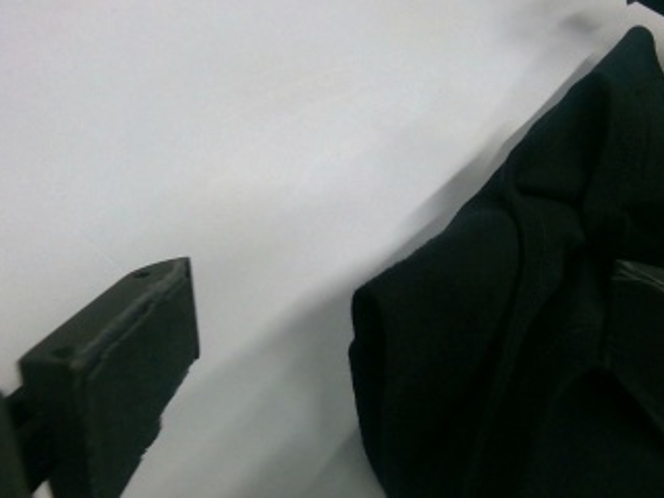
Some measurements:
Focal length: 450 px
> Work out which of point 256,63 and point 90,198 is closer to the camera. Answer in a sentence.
From the camera's viewpoint, the closer of point 256,63 and point 90,198 is point 90,198.
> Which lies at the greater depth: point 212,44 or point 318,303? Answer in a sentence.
Between point 212,44 and point 318,303, the more distant from the lens is point 212,44.
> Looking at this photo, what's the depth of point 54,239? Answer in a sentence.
The z-distance from the camera to point 54,239 is 15.0 centimeters.
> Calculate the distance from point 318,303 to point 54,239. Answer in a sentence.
The distance from point 318,303 to point 54,239 is 8.8 centimeters.
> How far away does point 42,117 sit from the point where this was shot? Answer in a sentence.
The estimated depth of point 42,117 from the camera is 17.9 centimeters.
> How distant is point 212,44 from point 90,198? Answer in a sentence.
distance from point 90,198 to point 212,44 is roughly 11.6 centimeters
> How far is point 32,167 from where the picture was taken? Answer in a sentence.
Point 32,167 lies at roughly 16.4 centimeters from the camera.
